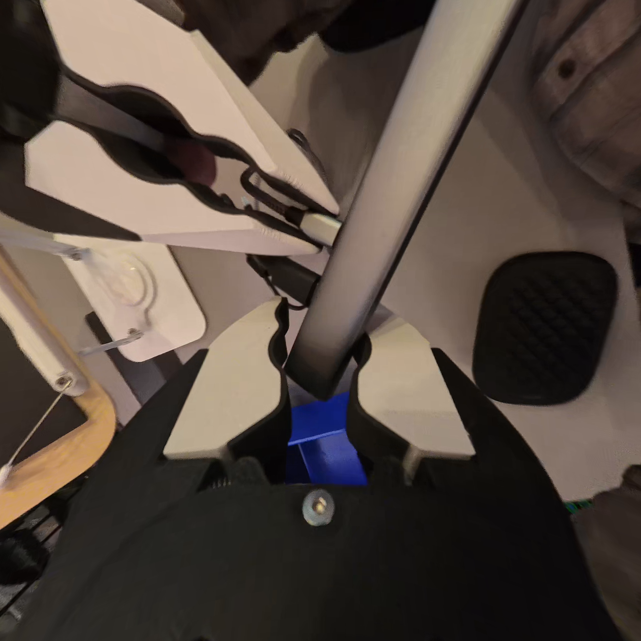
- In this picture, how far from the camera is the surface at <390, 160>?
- 7.3 centimetres.
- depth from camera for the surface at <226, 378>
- 8.0 centimetres.
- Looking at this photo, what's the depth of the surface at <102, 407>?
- 25.7 centimetres.
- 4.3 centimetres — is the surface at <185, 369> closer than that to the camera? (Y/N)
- N.
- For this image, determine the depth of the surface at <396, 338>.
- 9.6 centimetres.
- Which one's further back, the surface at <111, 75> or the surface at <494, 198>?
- The surface at <494, 198>.
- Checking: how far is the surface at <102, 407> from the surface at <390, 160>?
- 31.8 centimetres.
